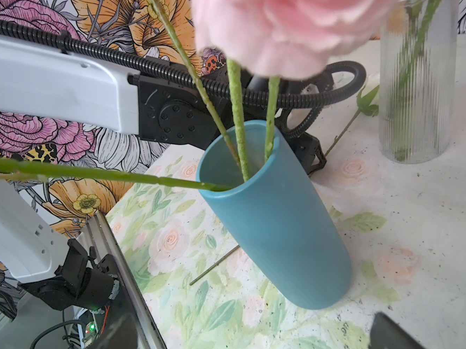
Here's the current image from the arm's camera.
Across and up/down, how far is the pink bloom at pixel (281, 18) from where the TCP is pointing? To point right at the pink bloom at pixel (281, 18), I need to shift 0.8 cm to the right and 9.7 cm up.
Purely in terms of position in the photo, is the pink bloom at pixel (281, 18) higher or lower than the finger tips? In the photo, the pink bloom at pixel (281, 18) appears higher than the finger tips.
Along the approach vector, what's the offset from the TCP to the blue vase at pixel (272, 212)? The approach-axis offset between the TCP and the blue vase at pixel (272, 212) is 8.0 cm.
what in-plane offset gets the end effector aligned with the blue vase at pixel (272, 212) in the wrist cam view For the TCP to aim directly at the blue vase at pixel (272, 212), the required in-plane correction is 1.5 cm to the right and 0.1 cm up.
